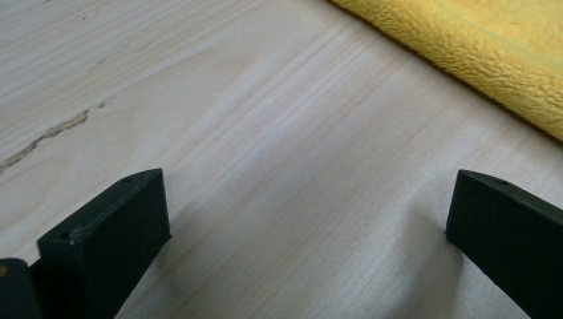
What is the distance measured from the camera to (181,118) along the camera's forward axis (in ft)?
0.38

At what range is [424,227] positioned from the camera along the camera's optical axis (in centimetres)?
9.6

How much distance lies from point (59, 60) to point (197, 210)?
0.330 feet

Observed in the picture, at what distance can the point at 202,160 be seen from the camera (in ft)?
0.35

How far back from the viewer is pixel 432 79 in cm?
12.5

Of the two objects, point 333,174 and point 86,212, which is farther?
point 333,174

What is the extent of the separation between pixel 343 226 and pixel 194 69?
0.300 feet

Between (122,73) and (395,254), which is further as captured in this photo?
(122,73)

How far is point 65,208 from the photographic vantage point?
0.326ft

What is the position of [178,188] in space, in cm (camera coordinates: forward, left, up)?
(10.3, 3.6, -1.0)

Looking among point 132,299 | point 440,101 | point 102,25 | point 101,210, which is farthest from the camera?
point 102,25

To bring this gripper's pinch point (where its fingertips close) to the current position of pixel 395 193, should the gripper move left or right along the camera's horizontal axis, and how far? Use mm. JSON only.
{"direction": "right", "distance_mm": 30}

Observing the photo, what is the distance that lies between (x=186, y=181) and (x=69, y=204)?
4.1 centimetres

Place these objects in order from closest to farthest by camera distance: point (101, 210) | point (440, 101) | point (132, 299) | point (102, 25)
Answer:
1. point (101, 210)
2. point (132, 299)
3. point (440, 101)
4. point (102, 25)

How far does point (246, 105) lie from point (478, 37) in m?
0.10

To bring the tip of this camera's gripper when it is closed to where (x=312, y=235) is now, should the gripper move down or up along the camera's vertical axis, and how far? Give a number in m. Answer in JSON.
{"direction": "down", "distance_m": 0.019}

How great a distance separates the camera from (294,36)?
0.448 ft

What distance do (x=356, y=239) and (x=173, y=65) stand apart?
0.11m

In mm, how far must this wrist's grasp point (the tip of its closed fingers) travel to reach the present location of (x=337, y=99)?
35

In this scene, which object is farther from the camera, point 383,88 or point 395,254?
point 383,88

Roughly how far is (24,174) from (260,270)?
0.09 meters

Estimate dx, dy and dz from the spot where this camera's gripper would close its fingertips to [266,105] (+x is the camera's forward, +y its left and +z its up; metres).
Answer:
(0.006, 0.016, 0.029)

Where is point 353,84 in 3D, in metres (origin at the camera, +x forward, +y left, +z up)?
(0.124, -0.032, 0.032)

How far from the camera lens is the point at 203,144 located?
111mm

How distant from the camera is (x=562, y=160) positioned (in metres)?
0.11

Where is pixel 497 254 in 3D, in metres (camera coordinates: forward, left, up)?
(0.069, -0.053, -0.023)

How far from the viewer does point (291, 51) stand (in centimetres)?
13.2
